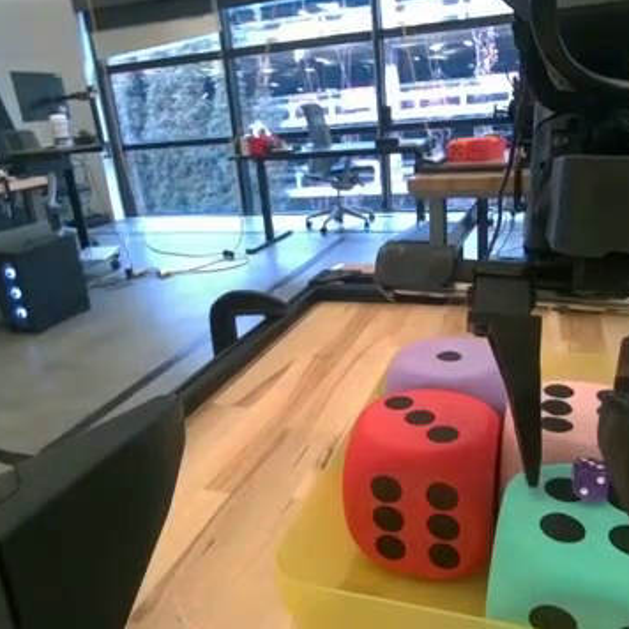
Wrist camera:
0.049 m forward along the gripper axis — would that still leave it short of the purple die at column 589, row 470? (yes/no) yes
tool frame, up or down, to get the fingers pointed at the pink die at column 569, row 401 down
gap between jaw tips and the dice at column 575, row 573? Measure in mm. 141 mm
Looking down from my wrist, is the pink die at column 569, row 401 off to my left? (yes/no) no
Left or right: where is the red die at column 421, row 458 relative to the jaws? right
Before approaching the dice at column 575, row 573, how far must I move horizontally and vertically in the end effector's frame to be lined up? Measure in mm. right: 71 mm and down: 102 mm
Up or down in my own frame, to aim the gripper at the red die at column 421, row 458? down
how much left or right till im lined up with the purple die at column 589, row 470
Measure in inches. right: 3.7 in
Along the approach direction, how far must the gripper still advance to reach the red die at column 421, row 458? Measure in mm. 149 mm
